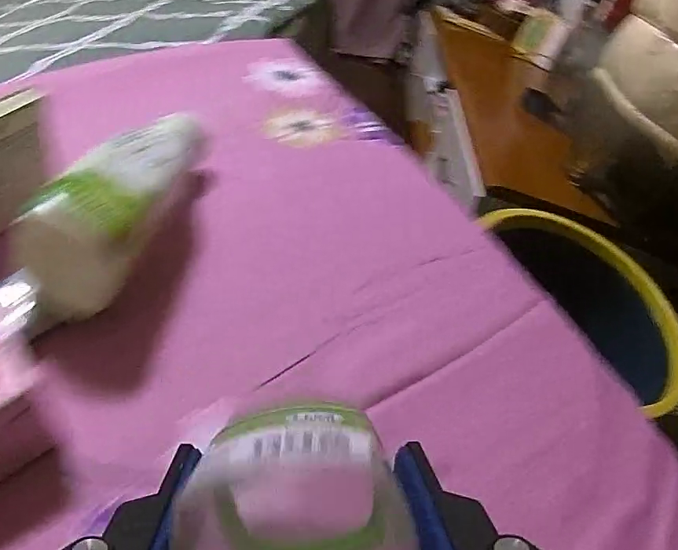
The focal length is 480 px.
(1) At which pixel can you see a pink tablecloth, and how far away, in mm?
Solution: 297,262, 255 mm
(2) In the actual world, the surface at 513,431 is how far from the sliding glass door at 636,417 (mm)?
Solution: I don't see the sliding glass door anywhere in the frame.
